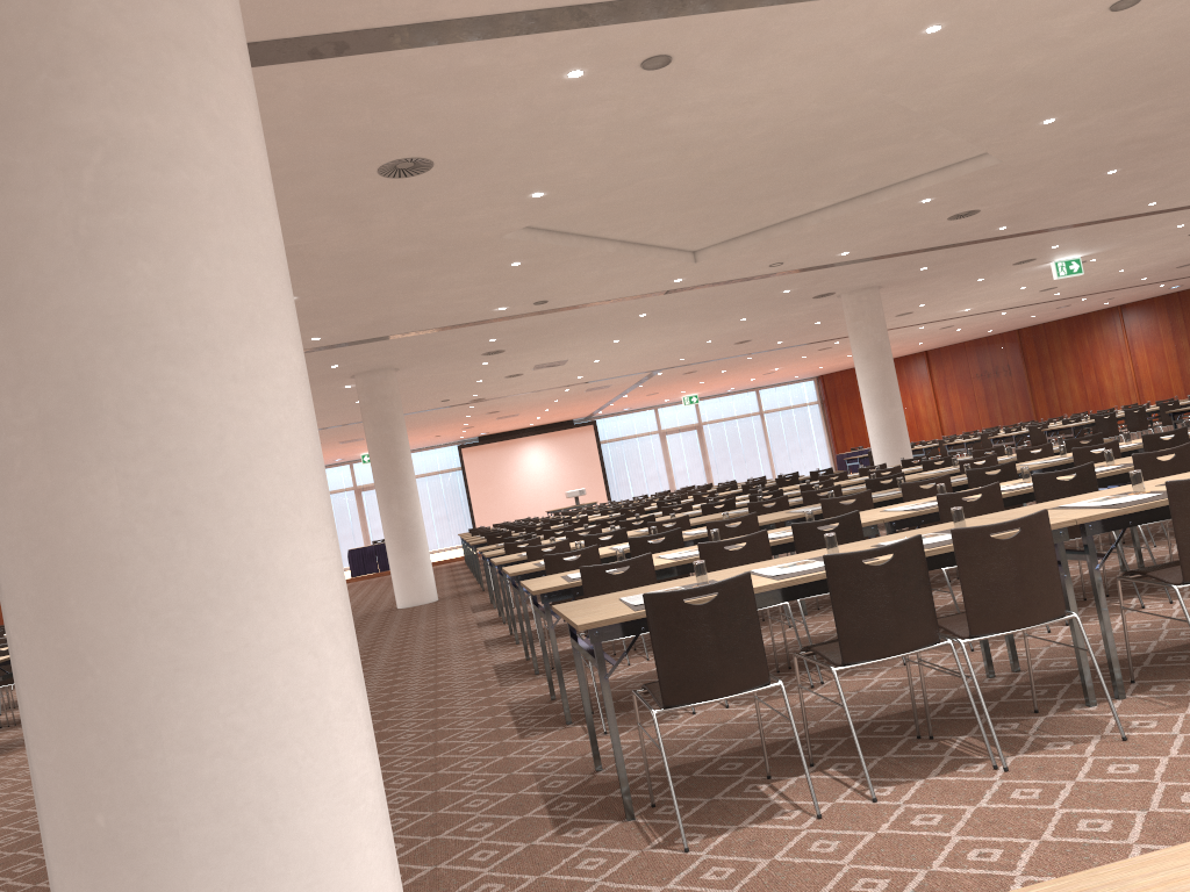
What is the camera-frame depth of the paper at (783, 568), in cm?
476.6
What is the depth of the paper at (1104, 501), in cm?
501.8
